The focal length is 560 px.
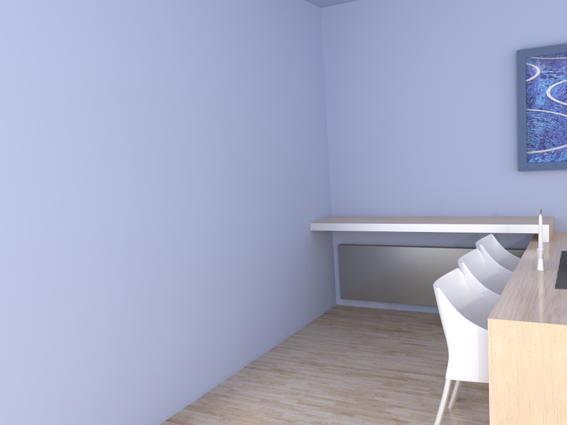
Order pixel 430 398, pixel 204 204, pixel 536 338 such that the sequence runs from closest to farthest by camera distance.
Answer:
pixel 536 338 → pixel 430 398 → pixel 204 204

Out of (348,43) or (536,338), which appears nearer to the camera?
(536,338)

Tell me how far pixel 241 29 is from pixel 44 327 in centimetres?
237

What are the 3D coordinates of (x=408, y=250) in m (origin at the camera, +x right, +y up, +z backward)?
(1.06, -0.32, -4.77)

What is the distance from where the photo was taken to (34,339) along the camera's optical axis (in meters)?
2.37

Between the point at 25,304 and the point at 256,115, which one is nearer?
the point at 25,304

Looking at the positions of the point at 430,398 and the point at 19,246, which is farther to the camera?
the point at 430,398

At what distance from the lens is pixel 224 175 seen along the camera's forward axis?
3.64 metres

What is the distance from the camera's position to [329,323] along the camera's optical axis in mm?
4697

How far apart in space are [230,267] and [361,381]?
1108mm

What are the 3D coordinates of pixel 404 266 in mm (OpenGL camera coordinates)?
(1041, -462, -4805)

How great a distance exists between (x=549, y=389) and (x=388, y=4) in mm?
3451

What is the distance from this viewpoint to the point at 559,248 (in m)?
3.68

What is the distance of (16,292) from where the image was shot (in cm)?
230

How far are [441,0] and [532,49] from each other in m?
0.82

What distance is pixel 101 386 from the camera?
2.70 m

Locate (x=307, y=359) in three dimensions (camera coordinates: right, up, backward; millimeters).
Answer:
(168, -1033, -3913)

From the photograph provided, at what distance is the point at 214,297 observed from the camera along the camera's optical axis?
353cm

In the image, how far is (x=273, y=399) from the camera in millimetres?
3303

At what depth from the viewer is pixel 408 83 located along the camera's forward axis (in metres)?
4.68

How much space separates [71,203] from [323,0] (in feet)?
10.1

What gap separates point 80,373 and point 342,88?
3.36 meters

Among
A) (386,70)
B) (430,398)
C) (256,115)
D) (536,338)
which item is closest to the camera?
(536,338)
